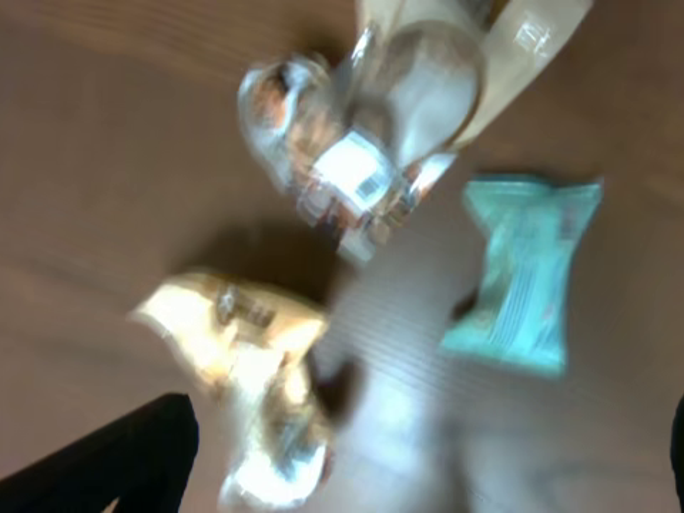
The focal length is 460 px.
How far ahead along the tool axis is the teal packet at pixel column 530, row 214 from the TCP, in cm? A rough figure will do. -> Depth-wise, along the approach, the teal packet at pixel column 530, row 214 lies in front of the fingers by 20cm.
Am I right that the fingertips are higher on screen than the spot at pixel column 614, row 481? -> Yes.
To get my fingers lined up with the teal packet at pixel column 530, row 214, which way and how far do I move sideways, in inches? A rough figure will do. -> In the left-right direction, the teal packet at pixel column 530, row 214 is displaced from the claw by 3in to the right.
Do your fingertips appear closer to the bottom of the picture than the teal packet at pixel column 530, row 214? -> Yes.
